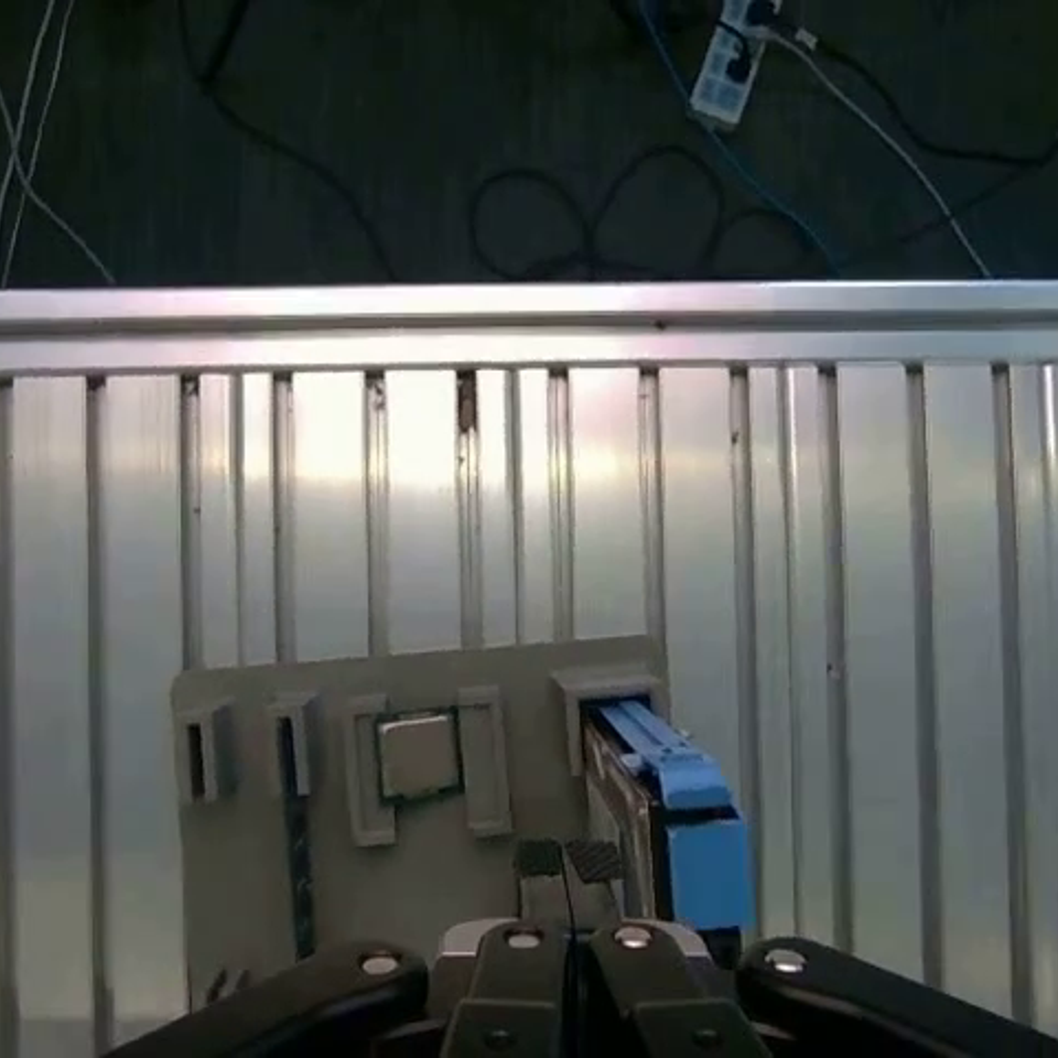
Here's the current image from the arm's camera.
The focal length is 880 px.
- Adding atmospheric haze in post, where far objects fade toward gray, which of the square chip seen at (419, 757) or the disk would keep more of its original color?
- The disk.
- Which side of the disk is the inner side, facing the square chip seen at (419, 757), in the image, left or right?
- Left.
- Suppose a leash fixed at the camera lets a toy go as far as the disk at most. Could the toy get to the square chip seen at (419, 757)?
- No.
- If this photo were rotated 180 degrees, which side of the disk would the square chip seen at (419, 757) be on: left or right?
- Right.
